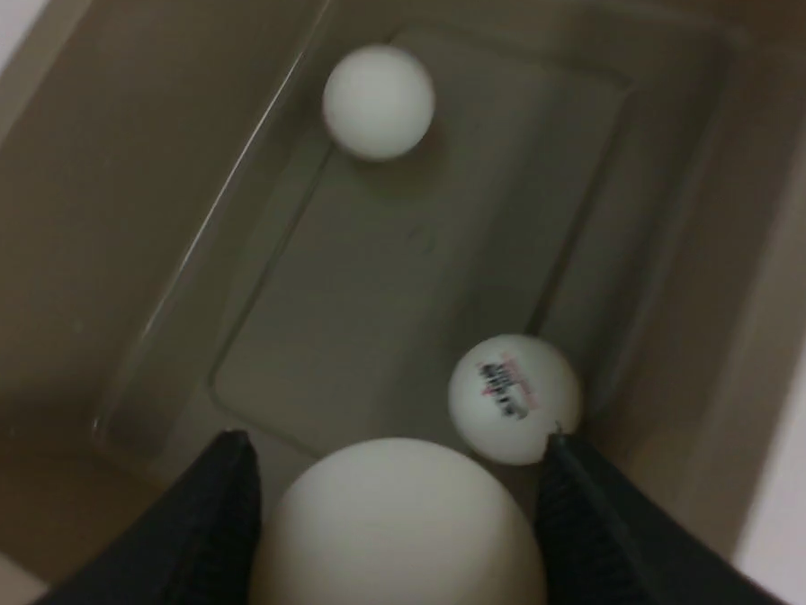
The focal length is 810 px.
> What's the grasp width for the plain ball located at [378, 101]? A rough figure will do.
Approximately 4 cm.
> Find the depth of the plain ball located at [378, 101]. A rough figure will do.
29 cm or so.
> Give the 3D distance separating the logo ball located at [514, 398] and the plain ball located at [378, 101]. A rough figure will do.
Approximately 12 cm.
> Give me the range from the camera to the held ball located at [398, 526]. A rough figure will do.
That's 11 cm.
